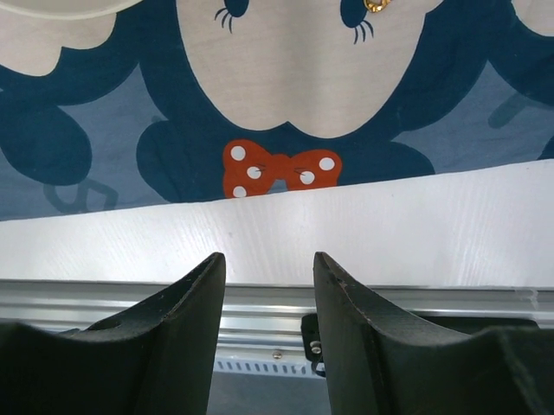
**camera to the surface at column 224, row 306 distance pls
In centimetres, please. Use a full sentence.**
The depth of the surface at column 224, row 306 is 32.9 centimetres.

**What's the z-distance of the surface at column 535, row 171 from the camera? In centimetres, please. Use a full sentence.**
The estimated depth of the surface at column 535, row 171 from the camera is 19.8 centimetres.

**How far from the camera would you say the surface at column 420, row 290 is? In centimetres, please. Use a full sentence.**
Relative to the camera, the surface at column 420, row 290 sits at a depth of 27.8 centimetres.

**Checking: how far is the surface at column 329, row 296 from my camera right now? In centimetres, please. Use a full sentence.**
The depth of the surface at column 329, row 296 is 10.8 centimetres.

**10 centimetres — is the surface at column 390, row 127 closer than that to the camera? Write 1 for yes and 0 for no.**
0

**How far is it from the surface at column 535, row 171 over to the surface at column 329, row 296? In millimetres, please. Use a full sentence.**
The straight-line distance between the surface at column 535, row 171 and the surface at column 329, row 296 is 171 millimetres.

